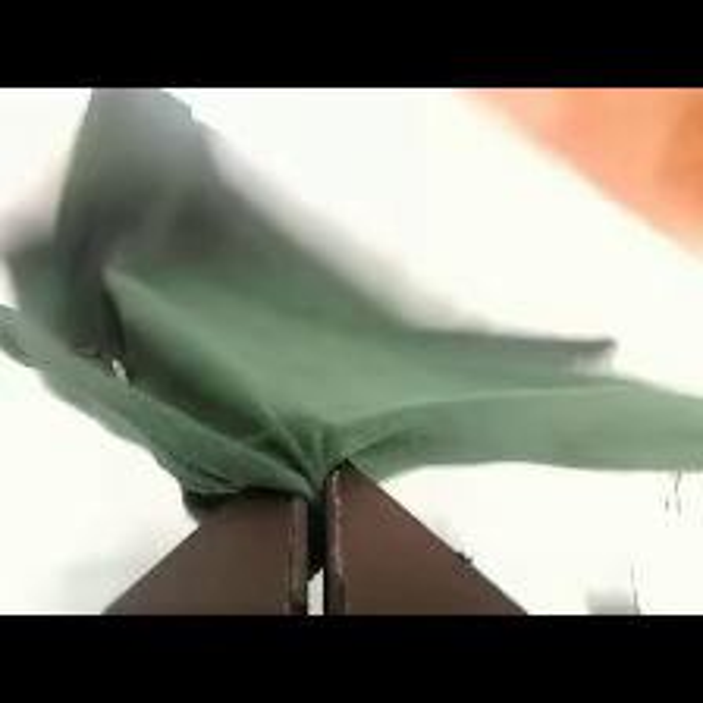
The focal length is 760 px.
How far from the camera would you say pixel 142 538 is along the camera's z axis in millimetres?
479

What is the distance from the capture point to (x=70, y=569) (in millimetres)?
445

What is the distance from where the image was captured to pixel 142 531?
480 millimetres

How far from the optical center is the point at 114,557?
464mm

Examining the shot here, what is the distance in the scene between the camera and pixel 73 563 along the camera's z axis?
0.447 meters

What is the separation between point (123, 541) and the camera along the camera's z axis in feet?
1.544
